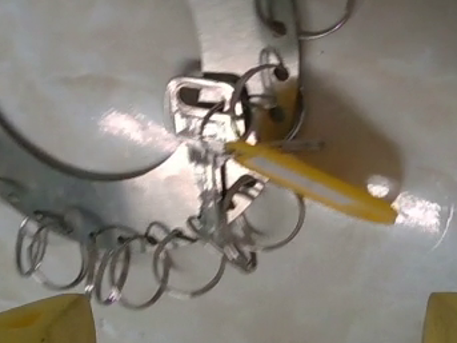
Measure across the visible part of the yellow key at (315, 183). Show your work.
Physical span ≈ 4.7 cm
Endpoints: (228, 142), (394, 221)
Span in pixels = √((394 - 228)² + (221 - 142)²) = 184 px
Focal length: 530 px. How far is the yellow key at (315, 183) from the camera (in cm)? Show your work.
Distance = focal length × physical span / span in pixels = 530 × 4.7 / 184 = 13.5 cm
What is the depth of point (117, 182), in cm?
17.1
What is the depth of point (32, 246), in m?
0.196
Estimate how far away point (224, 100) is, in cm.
14.5
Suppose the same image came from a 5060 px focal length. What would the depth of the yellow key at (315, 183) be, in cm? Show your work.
Distance = focal length × physical span / span in pixels = 5060 × 4.7 / 184 = 129.2 cm
